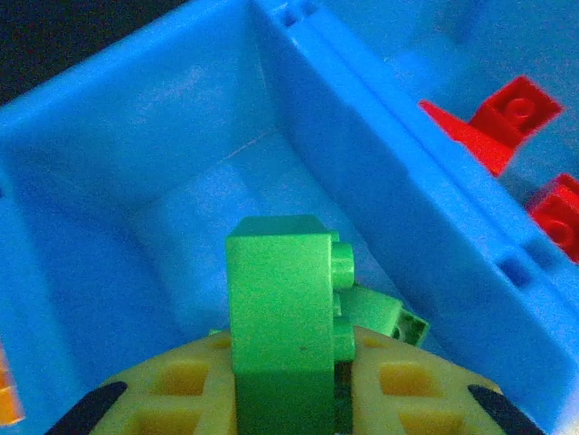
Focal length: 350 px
Q: The point at column 355, row 258 vs the point at column 421, row 121: is the first one farther from the camera? Reply YES or NO.
A: YES
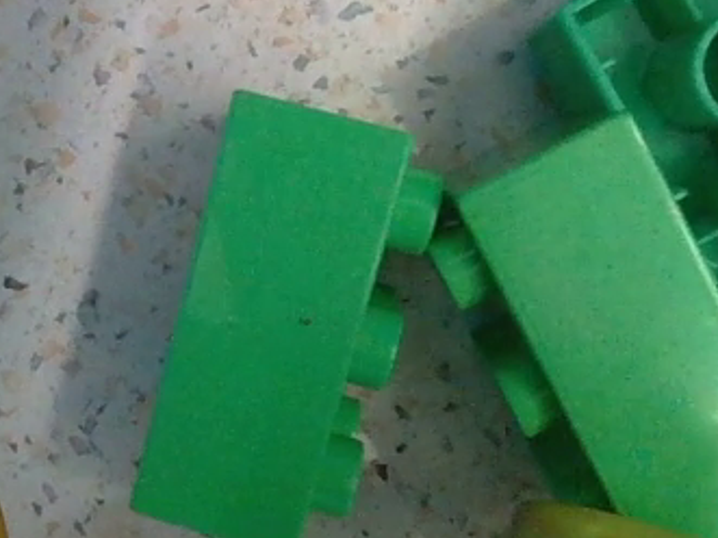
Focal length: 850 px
Q: The point at column 194, row 116 vs the point at column 623, row 270: is the first one farther from the camera? Reply YES or NO.
A: YES
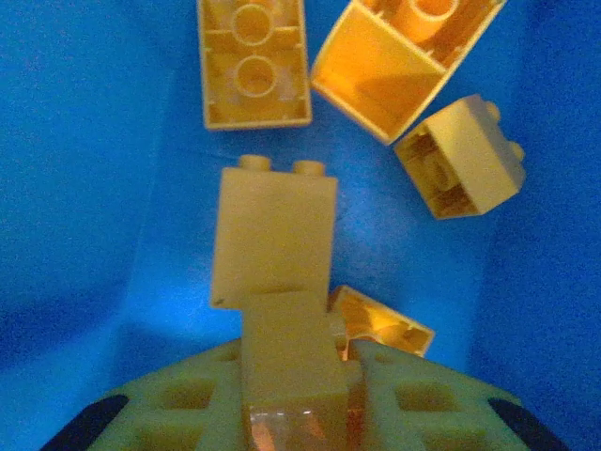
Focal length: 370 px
Q: The point at column 242, row 235 vs the point at column 164, row 32: is the first one farther from the camera? Reply YES or NO.
A: NO
